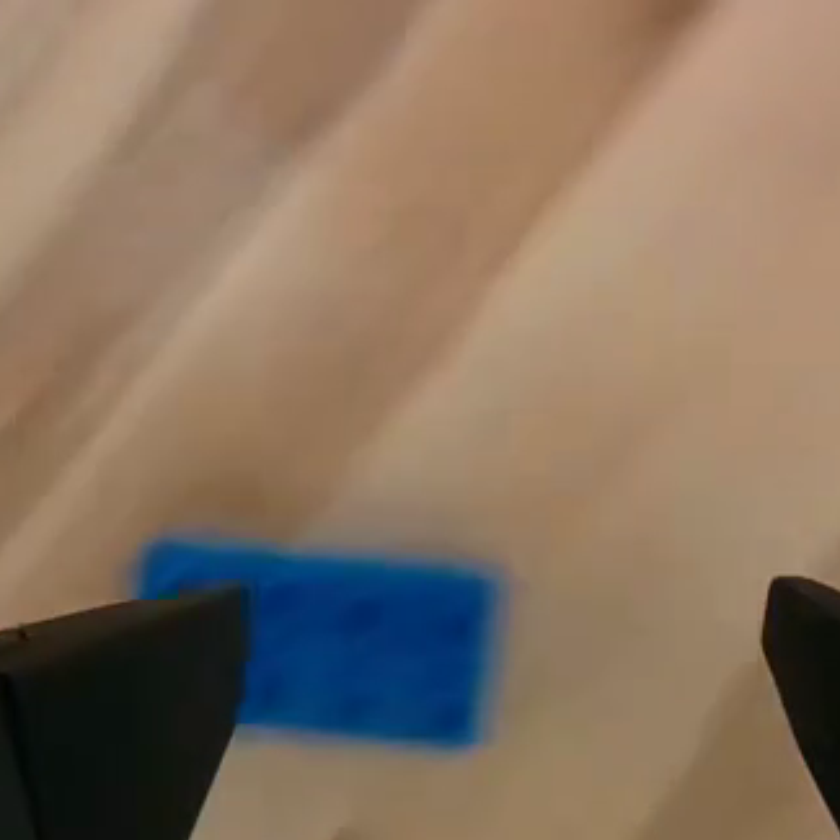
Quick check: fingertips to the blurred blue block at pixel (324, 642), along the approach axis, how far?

I'd say 4.2 cm.

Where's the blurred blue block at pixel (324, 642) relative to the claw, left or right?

Pretty sure it's left.

